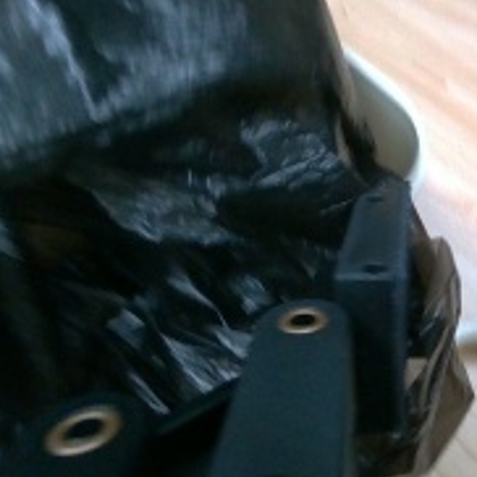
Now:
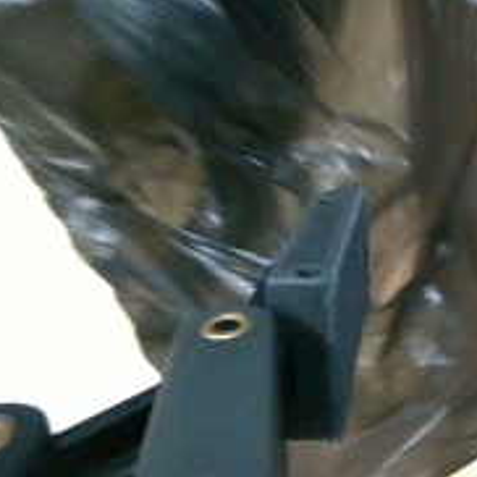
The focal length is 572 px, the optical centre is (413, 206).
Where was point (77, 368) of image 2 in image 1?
out of view
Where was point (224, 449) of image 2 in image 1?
on the gripper
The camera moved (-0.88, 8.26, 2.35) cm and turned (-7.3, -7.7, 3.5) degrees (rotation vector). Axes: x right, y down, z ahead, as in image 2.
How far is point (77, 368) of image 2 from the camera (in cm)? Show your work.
Same point in image 1: out of view, so can't triangulate
Depth: about 20.2 cm
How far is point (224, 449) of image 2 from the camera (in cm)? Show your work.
Same point in image 1: it moves with the camera, so can't triangulate
Depth: about 5.1 cm
